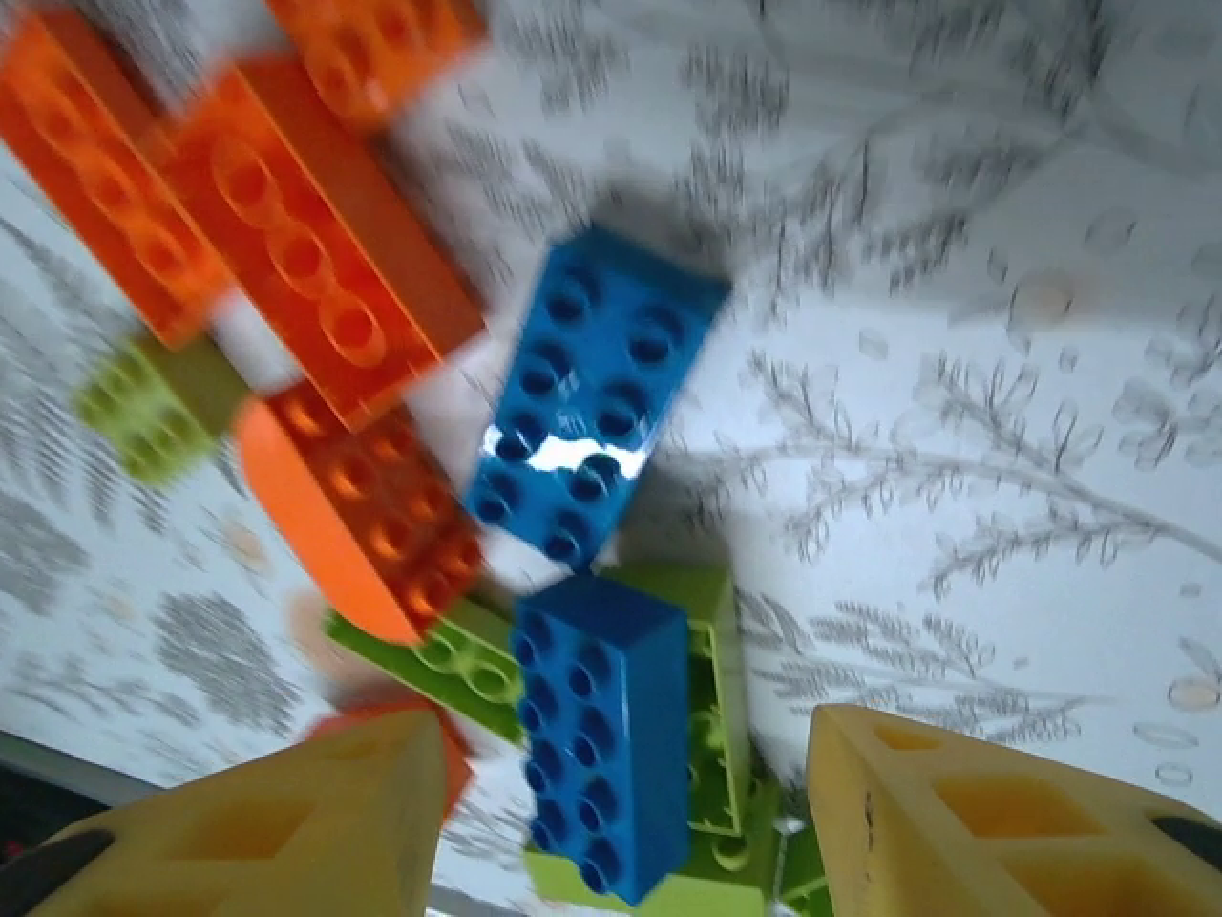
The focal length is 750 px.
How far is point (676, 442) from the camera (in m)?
0.159
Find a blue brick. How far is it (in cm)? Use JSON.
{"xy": [598, 705], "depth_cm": 14.6}
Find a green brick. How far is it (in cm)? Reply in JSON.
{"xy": [716, 642], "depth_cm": 15.3}
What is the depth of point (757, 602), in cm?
17.2
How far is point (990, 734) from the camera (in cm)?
16.8
